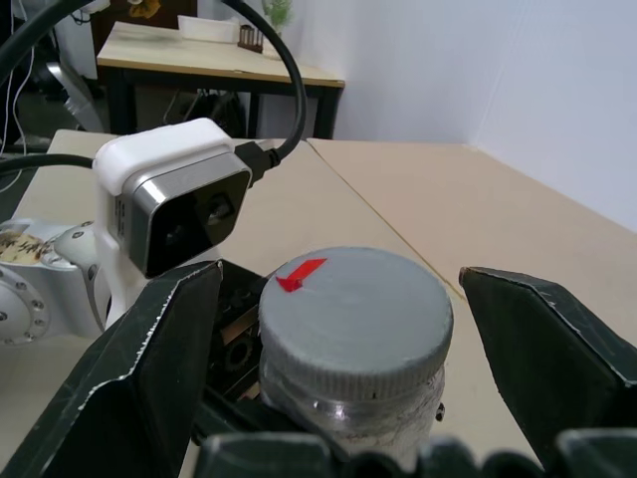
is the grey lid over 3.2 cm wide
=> yes
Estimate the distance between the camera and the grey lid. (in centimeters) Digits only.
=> 8.2
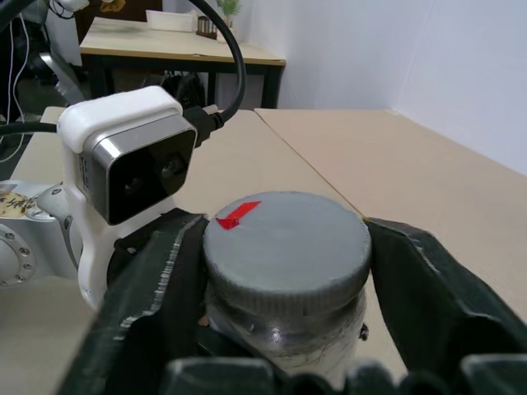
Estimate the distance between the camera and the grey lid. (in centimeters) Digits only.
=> 8.9
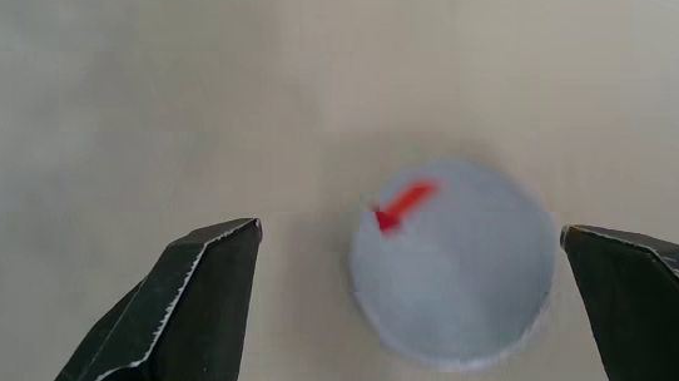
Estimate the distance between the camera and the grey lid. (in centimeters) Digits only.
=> 11.4
